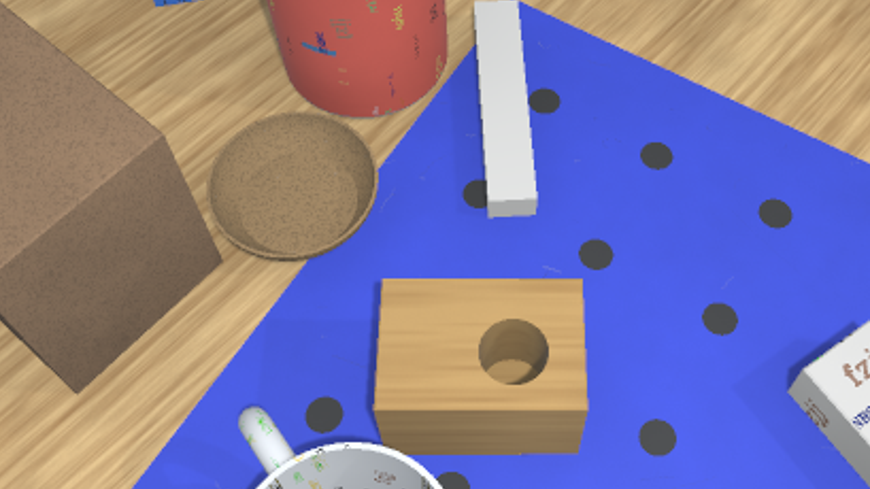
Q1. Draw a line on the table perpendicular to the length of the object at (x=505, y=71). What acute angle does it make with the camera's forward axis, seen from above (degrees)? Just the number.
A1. 88

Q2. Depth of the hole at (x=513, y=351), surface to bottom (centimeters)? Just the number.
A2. 3.8

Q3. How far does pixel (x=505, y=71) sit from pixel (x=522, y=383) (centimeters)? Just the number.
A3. 14.3

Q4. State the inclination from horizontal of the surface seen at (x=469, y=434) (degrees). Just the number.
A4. 90

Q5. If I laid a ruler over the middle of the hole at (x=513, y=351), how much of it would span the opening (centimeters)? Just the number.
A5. 2.4

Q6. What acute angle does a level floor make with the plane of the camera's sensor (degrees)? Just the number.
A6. 28

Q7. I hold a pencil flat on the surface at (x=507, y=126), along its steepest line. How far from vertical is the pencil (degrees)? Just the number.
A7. 90

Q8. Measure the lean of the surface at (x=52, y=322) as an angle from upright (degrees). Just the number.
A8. 0

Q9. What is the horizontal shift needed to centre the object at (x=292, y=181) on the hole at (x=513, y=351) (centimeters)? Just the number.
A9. 12.2

